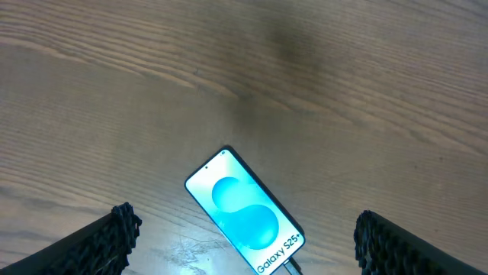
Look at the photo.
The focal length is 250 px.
Q1. How close are the fingertips to the phone, distance-wise, in m? No need to be exact.
A1. 0.23 metres

